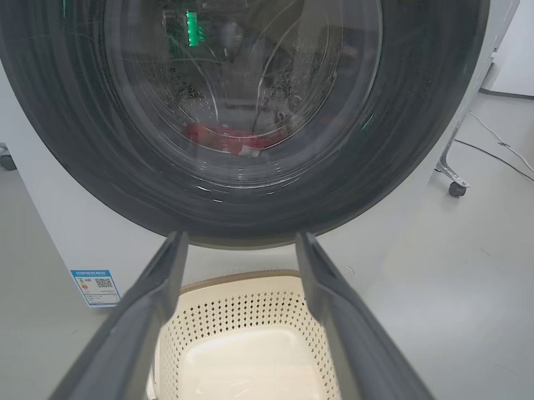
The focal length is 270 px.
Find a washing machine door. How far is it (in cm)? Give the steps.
Pixel: (56, 139)
Opposite edges: (31, 123), (446, 123)
Apparent span = 446 - 31 = 415 px
Physical span ≈ 43.0 cm
Distance from the camera = focal length * physical span / apparent span = 270 * 43.0 / 415 = 28.0 cm
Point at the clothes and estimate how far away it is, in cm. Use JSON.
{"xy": [223, 138], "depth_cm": 40.9}
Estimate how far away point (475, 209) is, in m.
0.90
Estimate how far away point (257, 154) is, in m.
0.41
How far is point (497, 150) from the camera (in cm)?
135.7
